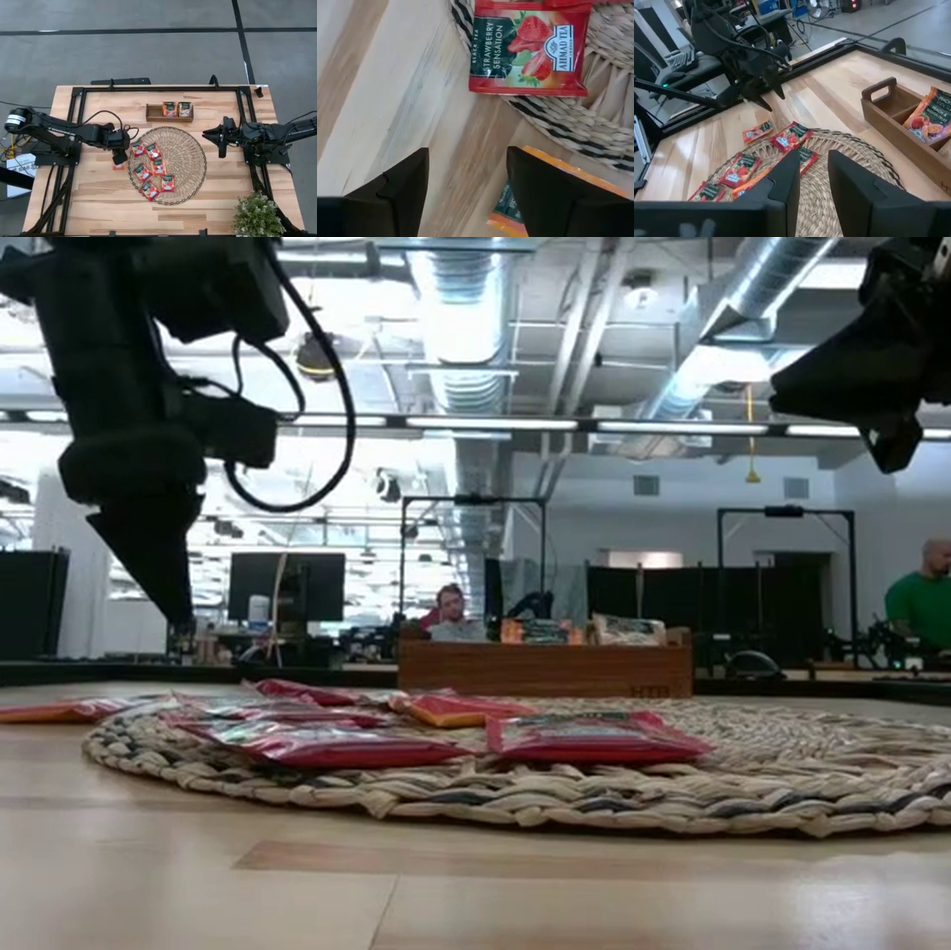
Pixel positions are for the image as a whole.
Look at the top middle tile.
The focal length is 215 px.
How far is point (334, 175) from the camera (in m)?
0.170
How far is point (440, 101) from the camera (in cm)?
15.9
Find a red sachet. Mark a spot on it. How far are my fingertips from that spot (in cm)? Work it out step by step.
Where the fingertips would meet: at (469, 158), depth: about 11.0 cm
Red sachet: at (526, 48), depth: about 14.0 cm
Forward = object depth - fingertip depth = 14.0 - 11.0 = 3.0 cm
Right of the fingertips: about 4.1 cm
Down from the fingertips: about -6.7 cm
Straight-line distance = sqrt(forward^2 + right^2 + down^2) = sqrt(3.0^2 + 4.1^2 + (-6.7)^2) = 8.4 cm
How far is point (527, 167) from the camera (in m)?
0.081
